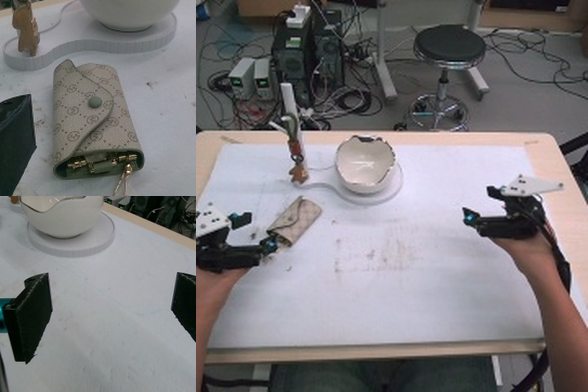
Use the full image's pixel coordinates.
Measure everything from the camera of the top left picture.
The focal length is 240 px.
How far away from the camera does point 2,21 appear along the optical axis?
34.8 cm

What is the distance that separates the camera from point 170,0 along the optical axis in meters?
0.27

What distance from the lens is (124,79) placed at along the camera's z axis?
252 mm

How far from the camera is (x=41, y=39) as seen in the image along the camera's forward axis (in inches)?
11.23

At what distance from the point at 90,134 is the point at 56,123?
27 mm

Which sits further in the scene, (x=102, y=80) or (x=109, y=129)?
(x=102, y=80)

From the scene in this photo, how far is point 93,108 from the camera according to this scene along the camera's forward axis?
174 mm

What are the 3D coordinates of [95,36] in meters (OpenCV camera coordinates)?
(-0.003, -0.076, 0.293)

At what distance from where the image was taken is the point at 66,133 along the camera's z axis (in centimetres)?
16.0

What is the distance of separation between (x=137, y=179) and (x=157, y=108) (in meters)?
0.08

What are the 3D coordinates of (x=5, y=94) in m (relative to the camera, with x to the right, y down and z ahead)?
(-0.089, -0.003, 0.229)

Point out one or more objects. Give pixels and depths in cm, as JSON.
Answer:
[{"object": "pouch", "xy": [95, 121], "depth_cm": 16.5}]

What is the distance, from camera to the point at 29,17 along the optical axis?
230 millimetres

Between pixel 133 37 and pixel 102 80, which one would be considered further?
pixel 133 37

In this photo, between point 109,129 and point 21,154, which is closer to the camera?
point 21,154

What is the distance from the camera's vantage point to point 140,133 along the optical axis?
0.20m

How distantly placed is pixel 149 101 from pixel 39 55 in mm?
127

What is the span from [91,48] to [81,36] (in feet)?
0.06
